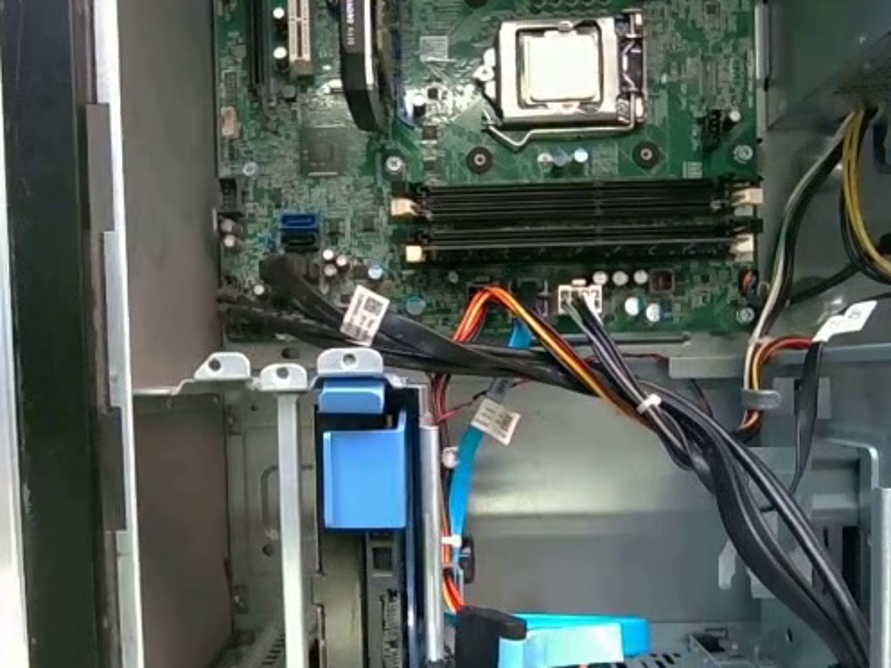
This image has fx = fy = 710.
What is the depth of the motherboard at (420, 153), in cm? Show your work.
Real size ≈ 24.4 cm
Edges: (218, 153), (757, 153)
Size in the image = 757 - 218 = 539 px
Depth = focal length · real size / size in the image = 710 · 24.4 / 539 = 32.1 cm
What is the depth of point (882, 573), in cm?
18.1
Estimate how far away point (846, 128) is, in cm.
30.4
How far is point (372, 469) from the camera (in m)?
0.189
